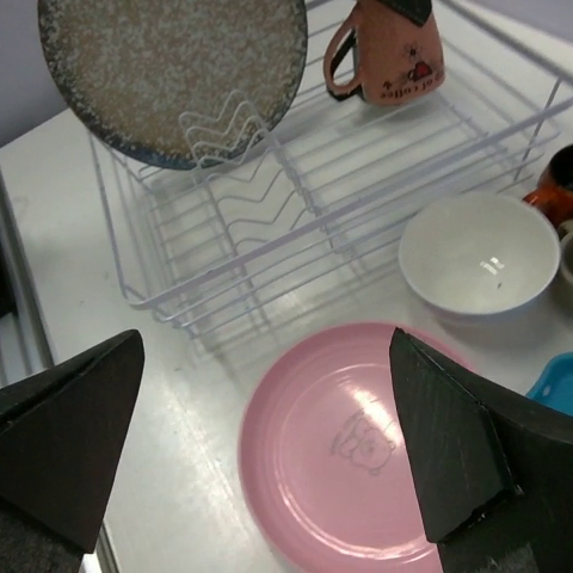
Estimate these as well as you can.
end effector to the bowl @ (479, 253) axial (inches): 7.9
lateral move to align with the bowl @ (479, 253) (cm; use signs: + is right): 17.5
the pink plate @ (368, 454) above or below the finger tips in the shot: below
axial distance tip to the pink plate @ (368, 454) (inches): 2.0
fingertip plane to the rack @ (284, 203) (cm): 32.8
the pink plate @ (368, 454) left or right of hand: right
